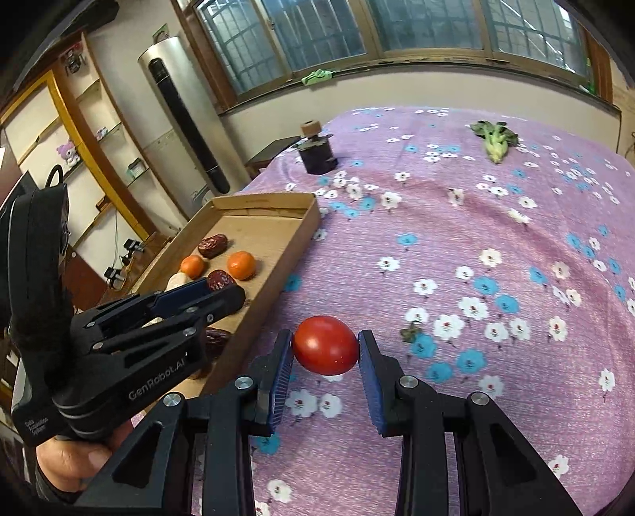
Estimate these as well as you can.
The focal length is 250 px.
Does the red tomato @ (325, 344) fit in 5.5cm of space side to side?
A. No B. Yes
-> B
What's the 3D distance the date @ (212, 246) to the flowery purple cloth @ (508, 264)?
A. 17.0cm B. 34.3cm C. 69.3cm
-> B
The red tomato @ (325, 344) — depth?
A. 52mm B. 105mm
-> B
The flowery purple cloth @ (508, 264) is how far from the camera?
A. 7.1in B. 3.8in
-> A
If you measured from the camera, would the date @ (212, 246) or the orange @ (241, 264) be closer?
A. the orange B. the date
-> A
